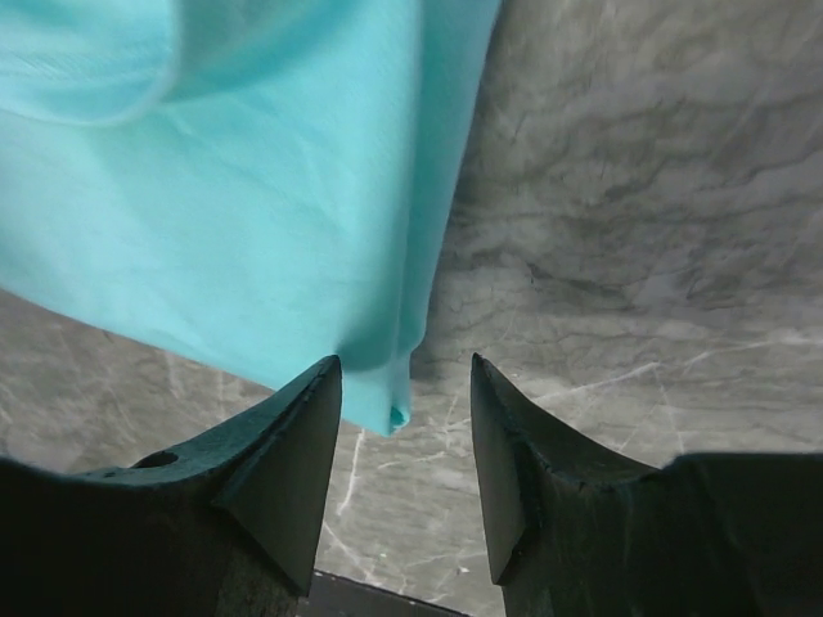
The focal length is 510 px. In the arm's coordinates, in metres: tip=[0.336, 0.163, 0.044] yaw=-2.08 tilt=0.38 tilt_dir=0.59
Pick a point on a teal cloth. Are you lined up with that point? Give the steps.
Teal cloth: pixel (229, 170)
Going straight down, the gripper lands at: (427, 324)
Error right in the image ≈ -0.058 m
Error up in the image ≈ 0.048 m
Image right, in the arm's axes = (cos(yaw), sin(yaw)) = (cos(-2.08), sin(-2.08)) = (-0.487, -0.873)
Image up, in the arm's axes = (-sin(yaw), cos(yaw)) = (0.873, -0.487)
Move = error right · image right + error up · image up = -0.058 · (-0.487, -0.873) + 0.048 · (0.873, -0.487) = (0.070, 0.027) m
Goal = tip + move = (0.336, 0.163) + (0.070, 0.027) = (0.406, 0.190) m
Length of the move = √(0.070² + 0.027²) = 0.075 m
Lined up (within 0.02 m)? 0.075 ≥ 0.02, so no
